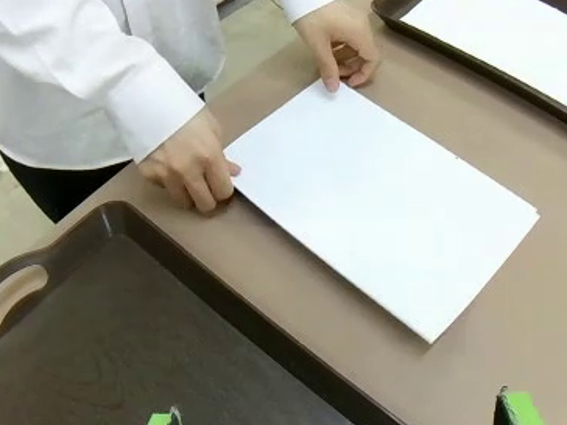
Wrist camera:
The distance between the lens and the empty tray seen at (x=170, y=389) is 446 millimeters.
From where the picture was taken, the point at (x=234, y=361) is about 460 millimeters away.
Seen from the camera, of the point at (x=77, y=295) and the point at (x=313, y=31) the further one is the point at (x=313, y=31).
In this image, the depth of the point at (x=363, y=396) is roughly 424 millimeters.
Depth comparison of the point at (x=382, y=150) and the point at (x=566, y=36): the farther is the point at (x=566, y=36).
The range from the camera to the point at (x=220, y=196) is 541 millimeters.
